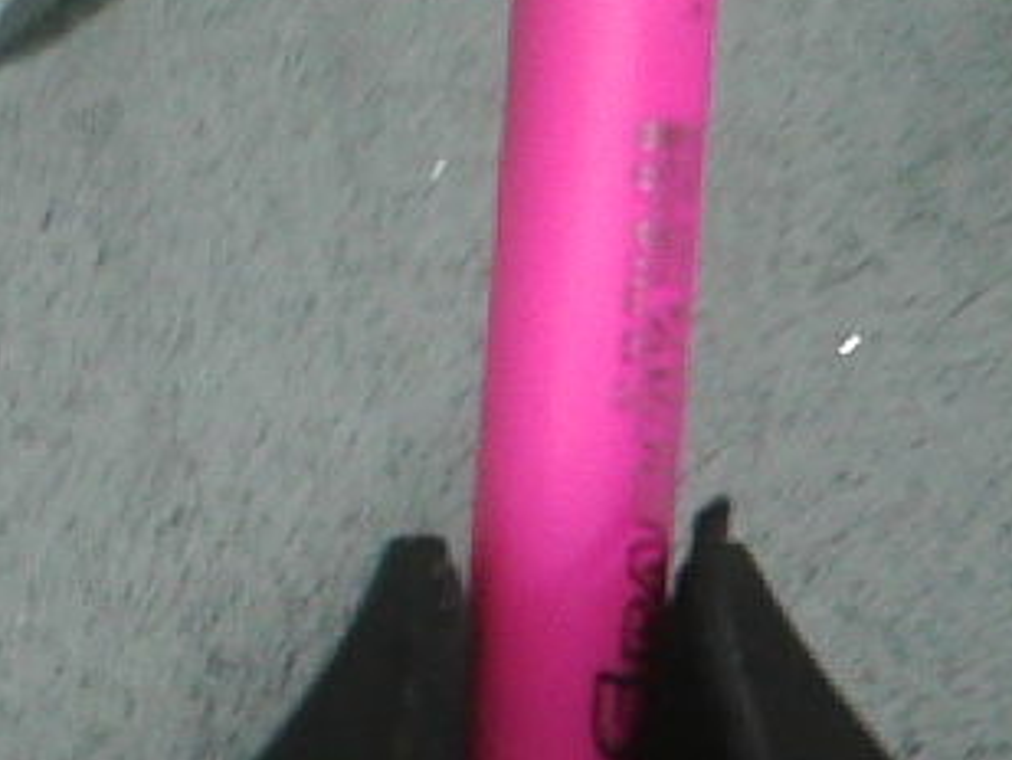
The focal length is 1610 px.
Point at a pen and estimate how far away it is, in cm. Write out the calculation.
Location: (600, 368)
Edges: (481, 407), (687, 422)
Apparent span = √((687 - 481)² + (422 - 407)²) = 207 px
True span ≈ 1.4 cm
Depth = focal length × true span / apparent span = 1610 × 1.4 / 207 = 10.9 cm
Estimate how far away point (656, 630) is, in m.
0.106
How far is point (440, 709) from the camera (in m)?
0.089
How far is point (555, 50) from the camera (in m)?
0.108
